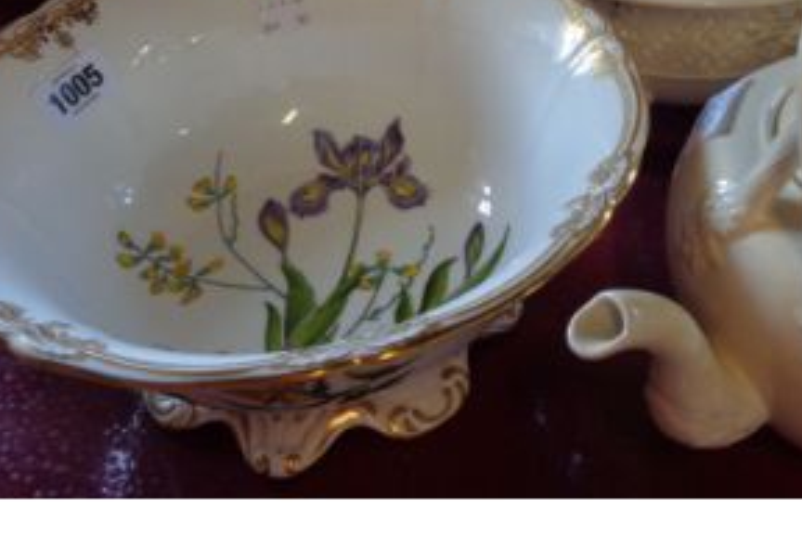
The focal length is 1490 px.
Prompt: how far is the pedestal foot of bowl near 327,419 from the teapot spout near 672,366 in real life
Round it.
Response: approximately 5 inches

Prompt: Is the spot at 388,193 in front of the spot at 265,438, as seen from the camera? (Y/N)
Response: N

Prompt: Is it the case that the spot at 291,40 lies farther from the camera than the pedestal foot of bowl near 327,419? (Y/N)
Response: Y

